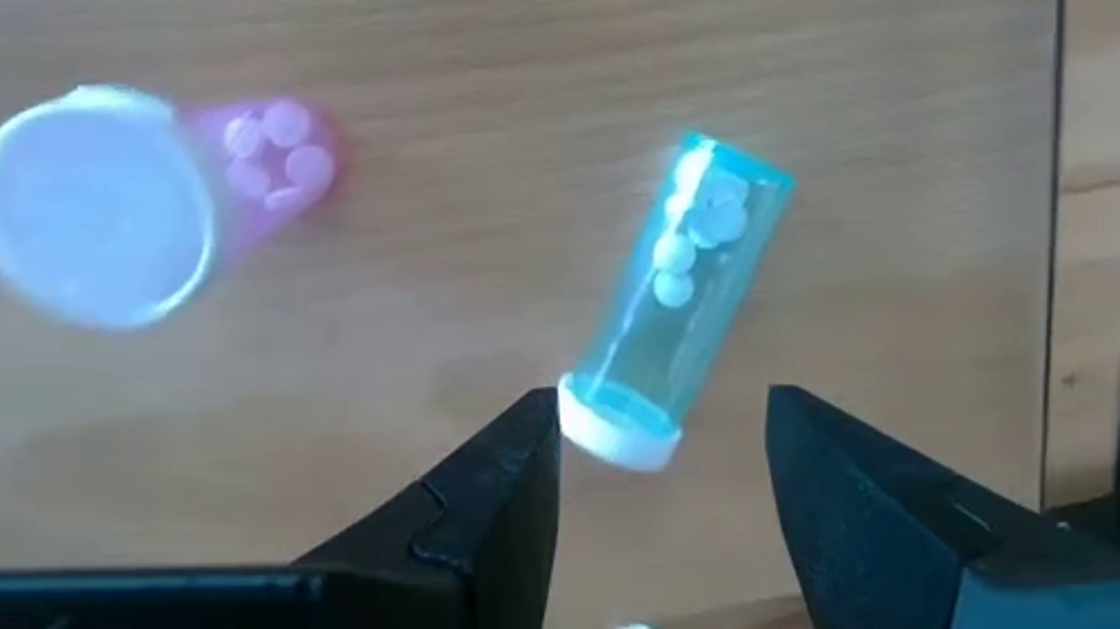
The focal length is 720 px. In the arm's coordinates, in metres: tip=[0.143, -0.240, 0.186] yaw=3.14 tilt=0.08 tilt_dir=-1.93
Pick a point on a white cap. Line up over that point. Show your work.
White cap: pixel (92, 210)
Spot straight below the gripper: (653, 322)
Gap right in the picture ≈ -0.070 m
Gap up in the picture ≈ 0.035 m
Picture right, in the arm's axes = (cos(yaw), sin(yaw)) = (cos(3.14), sin(3.14)) = (-1.000, 0.002)
Picture up, in the arm's axes = (-sin(yaw), cos(yaw)) = (-0.002, -1.000)
Move = gap right · picture right + gap up · picture up = -0.070 · (-1.000, 0.002) + 0.035 · (-0.002, -1.000) = (0.070, -0.035) m
New position = tip + move = (0.143, -0.240) + (0.070, -0.035) = (0.213, -0.275) m
Distance to move = √(0.070² + (-0.035)²) = 0.078 m
Lined up before the move (within 0.02 m)? 0.078 ≥ 0.02, so no
